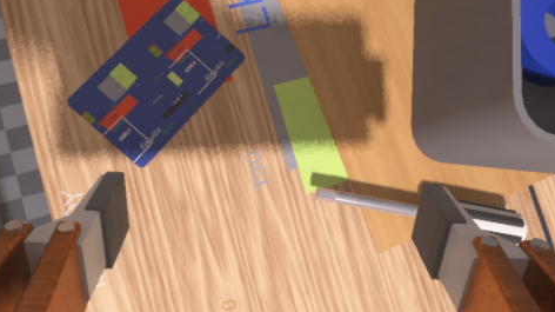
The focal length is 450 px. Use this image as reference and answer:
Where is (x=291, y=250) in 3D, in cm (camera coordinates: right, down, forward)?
(0.7, 5.2, 25.2)

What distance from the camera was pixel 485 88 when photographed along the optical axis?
0.209 metres

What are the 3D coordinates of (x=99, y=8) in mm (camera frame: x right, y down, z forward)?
(-98, -81, 243)

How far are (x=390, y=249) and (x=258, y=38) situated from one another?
143 millimetres

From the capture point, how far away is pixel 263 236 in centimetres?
24.9

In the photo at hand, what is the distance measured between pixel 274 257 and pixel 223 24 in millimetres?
134

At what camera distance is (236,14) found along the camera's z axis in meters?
0.259

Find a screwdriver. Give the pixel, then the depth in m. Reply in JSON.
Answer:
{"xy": [481, 213], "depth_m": 0.254}

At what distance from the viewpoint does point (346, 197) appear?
245 mm

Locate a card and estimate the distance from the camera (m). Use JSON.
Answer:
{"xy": [156, 80], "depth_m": 0.245}

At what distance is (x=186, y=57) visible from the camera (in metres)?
0.249

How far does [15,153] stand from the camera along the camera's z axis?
33.19 inches

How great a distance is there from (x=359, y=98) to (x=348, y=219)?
7.1 cm

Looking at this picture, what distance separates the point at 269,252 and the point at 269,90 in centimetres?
9.1

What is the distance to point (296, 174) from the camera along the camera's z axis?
0.257 m

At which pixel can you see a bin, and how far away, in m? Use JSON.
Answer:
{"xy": [486, 52], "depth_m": 0.210}

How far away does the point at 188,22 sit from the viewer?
0.251 metres
